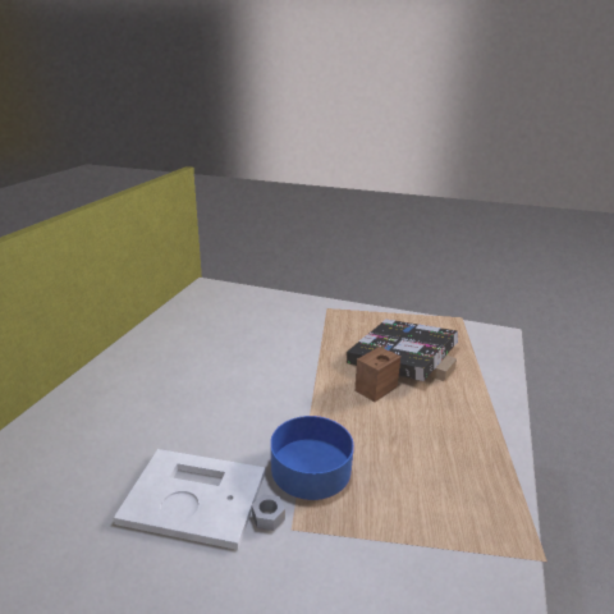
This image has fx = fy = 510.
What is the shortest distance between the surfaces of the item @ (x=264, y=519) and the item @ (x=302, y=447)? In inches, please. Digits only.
1.0
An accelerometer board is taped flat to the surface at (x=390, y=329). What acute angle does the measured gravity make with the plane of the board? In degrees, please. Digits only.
81
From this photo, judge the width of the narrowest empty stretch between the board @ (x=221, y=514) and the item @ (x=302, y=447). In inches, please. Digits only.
0.3
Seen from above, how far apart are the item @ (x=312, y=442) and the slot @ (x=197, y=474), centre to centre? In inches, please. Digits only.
6.5
